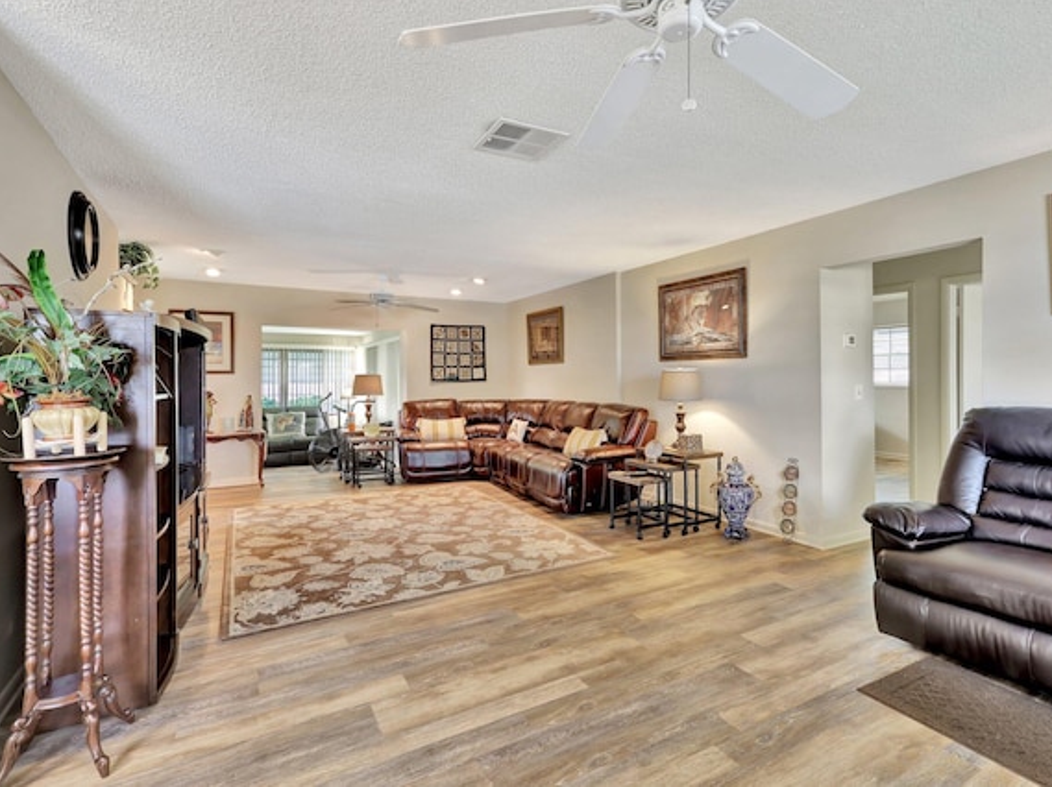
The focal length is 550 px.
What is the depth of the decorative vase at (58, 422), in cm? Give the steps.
Edge pixels: (20, 426), (108, 426)
Real size ≈ 28.6 cm
Size in the image = 108 − 20 = 88 px
Depth = focal length × real size / size in the image = 550 × 28.6 / 88 = 178.8 cm
